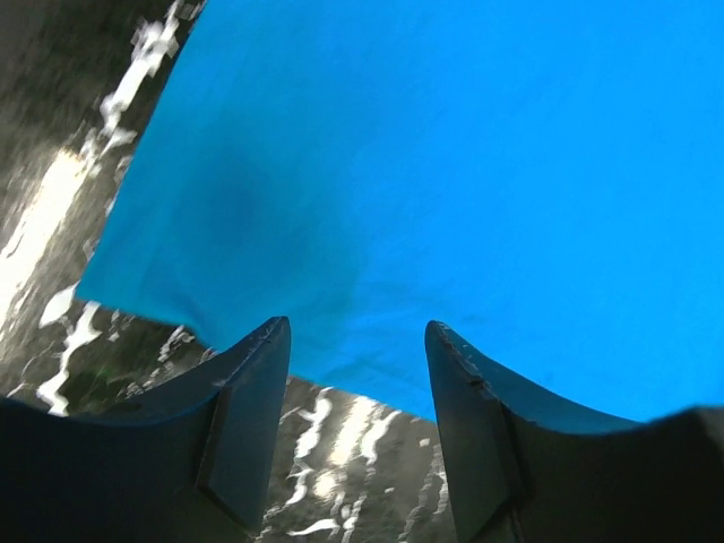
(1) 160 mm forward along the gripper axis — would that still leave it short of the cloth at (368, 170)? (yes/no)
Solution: no
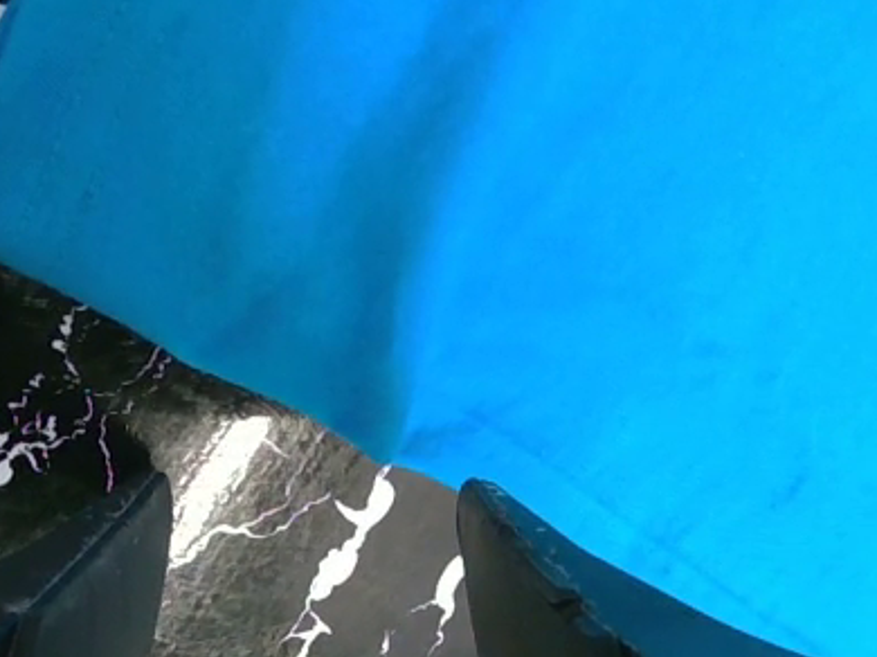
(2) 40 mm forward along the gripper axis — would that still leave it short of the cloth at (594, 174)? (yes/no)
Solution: yes
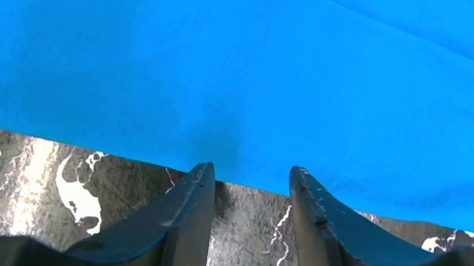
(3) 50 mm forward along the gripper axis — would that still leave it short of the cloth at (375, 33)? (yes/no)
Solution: yes
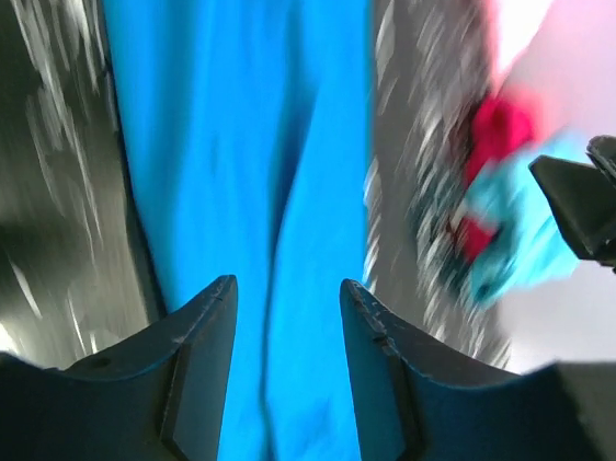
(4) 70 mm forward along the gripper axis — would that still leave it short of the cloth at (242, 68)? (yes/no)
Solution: yes
